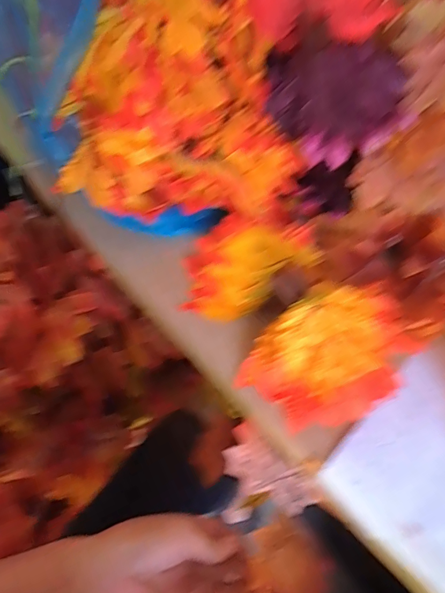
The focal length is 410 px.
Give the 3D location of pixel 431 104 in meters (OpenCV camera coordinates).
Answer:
(0.196, -0.180, 0.385)

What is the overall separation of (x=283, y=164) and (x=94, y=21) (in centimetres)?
21.1

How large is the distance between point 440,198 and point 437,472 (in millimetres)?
266

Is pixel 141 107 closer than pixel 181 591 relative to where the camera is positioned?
No

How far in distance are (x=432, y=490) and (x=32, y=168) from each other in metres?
0.587

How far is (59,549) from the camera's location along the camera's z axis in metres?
0.294

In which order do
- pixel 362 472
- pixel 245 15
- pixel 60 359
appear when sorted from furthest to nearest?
pixel 60 359
pixel 245 15
pixel 362 472

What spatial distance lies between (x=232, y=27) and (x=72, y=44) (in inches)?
6.20

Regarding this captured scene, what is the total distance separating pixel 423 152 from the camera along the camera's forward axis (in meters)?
0.387

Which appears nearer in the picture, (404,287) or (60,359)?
(404,287)

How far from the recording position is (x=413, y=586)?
0.274 m

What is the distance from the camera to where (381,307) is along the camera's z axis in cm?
32.1

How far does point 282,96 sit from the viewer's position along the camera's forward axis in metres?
0.393

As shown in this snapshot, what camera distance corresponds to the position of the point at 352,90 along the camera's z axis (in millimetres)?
385

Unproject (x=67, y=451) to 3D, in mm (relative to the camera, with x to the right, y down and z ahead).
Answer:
(-236, 236, 630)

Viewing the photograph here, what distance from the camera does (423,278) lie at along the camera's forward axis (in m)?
0.367

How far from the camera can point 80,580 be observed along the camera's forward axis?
0.282 meters

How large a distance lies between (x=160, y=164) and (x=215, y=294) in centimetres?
17.9

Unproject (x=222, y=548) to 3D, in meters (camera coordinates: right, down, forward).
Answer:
(0.000, 0.201, 0.327)

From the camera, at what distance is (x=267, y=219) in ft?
1.458

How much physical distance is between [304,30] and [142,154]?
19.1 centimetres

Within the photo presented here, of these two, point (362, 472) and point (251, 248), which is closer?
point (362, 472)

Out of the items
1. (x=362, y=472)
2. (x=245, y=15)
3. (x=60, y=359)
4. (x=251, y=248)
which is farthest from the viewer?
(x=60, y=359)
